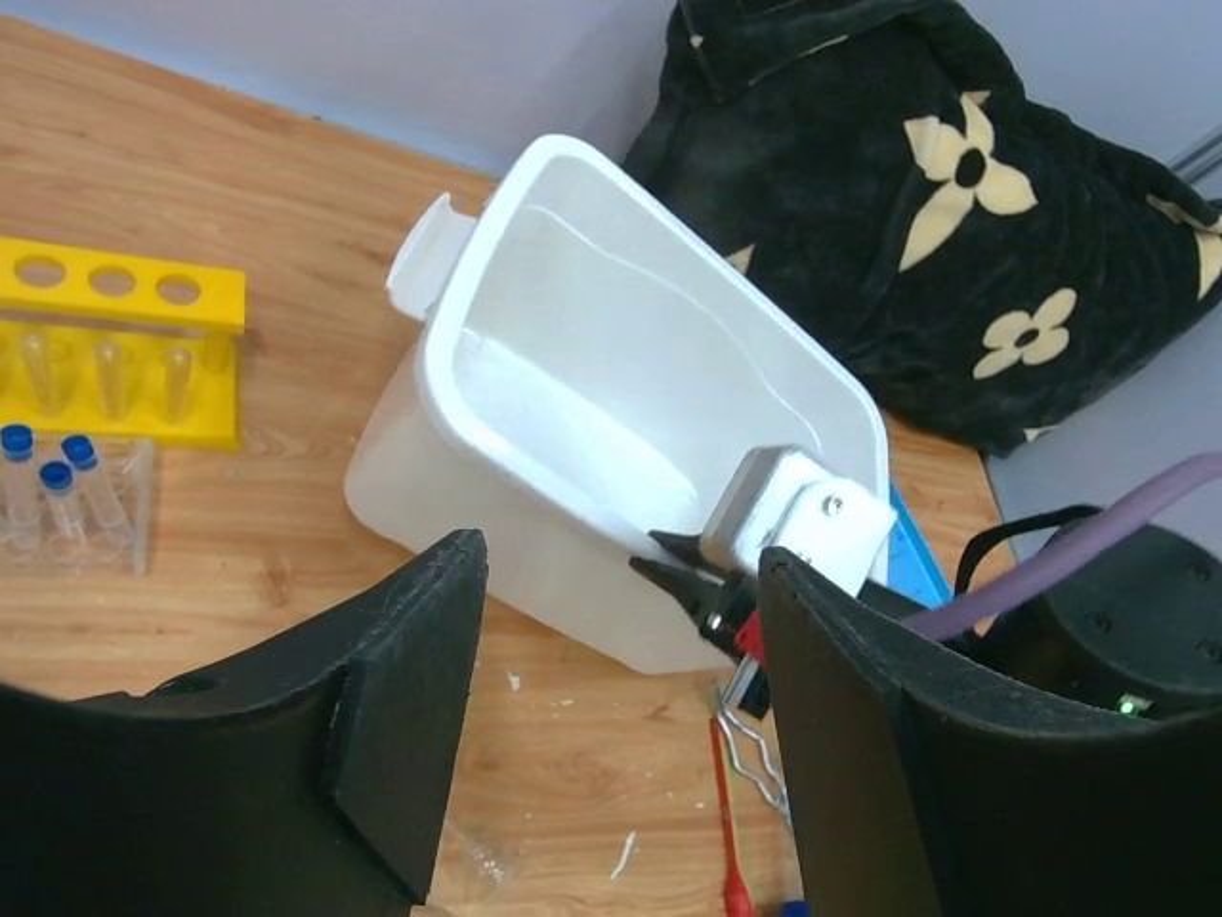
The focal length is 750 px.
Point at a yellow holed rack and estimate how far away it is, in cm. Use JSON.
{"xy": [117, 342], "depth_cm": 39.9}
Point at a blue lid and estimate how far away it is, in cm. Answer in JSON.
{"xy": [79, 449], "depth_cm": 37.3}
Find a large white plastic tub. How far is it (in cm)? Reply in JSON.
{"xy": [587, 386], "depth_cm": 58.9}
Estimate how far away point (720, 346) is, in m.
0.537
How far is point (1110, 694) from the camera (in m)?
0.193
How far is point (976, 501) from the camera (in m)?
0.878
